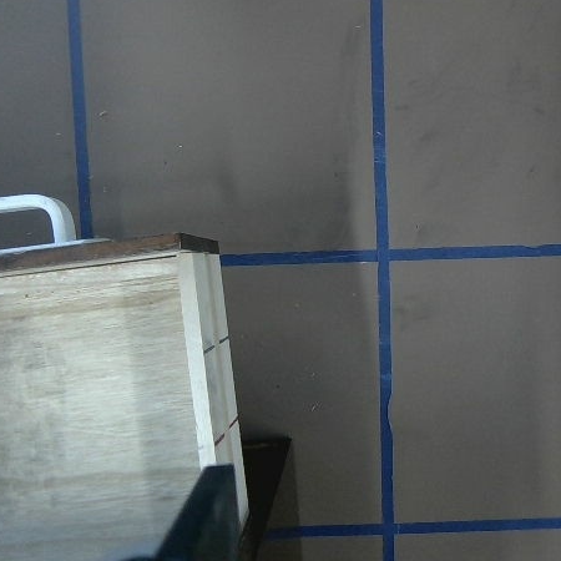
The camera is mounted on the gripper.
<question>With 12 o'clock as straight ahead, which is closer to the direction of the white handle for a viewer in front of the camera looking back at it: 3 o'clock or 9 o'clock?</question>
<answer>3 o'clock.</answer>
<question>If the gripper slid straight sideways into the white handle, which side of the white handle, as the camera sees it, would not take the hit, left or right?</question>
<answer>Left.</answer>
